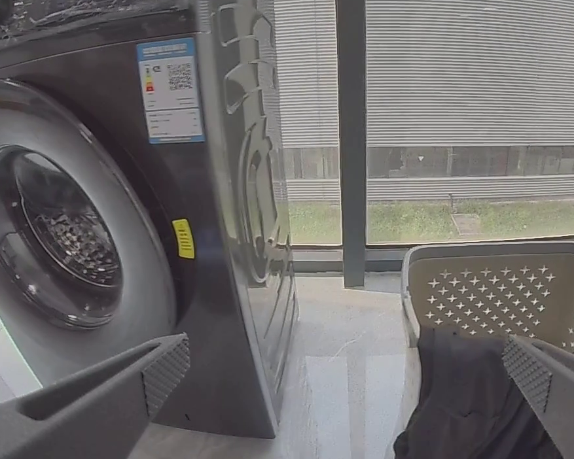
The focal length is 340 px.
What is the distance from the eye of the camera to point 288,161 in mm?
1041

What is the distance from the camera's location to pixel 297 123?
3.203 feet

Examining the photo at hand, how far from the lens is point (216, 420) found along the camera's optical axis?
2.044 ft

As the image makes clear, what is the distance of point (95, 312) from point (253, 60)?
0.485 metres

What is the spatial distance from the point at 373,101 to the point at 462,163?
345 mm

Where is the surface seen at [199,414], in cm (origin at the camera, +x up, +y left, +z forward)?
(-35.4, 17.1, 62.1)

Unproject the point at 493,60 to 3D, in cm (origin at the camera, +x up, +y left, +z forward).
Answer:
(47.6, -59.2, 78.6)

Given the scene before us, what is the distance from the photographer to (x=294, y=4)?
2.648 feet

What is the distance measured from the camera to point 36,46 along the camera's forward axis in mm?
324

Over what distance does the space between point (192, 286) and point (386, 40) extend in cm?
80.6

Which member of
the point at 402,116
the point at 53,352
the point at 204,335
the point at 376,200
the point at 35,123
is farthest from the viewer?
the point at 376,200

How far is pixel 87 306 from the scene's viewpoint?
56.1 cm

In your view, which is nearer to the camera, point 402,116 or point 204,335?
point 204,335

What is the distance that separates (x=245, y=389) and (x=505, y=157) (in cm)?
96.7

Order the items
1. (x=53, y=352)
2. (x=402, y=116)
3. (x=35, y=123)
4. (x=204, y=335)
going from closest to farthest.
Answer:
1. (x=35, y=123)
2. (x=204, y=335)
3. (x=53, y=352)
4. (x=402, y=116)

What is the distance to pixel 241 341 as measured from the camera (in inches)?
19.49

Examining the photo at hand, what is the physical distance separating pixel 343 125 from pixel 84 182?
611 millimetres

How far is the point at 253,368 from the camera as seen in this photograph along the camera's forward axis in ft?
1.721

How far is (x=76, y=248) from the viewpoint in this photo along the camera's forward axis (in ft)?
1.887

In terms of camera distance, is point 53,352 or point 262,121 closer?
point 262,121

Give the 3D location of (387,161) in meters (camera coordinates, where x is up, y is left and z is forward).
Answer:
(0.203, -0.304, 0.993)

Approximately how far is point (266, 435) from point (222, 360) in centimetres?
23.0

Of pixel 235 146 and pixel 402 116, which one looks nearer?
pixel 235 146
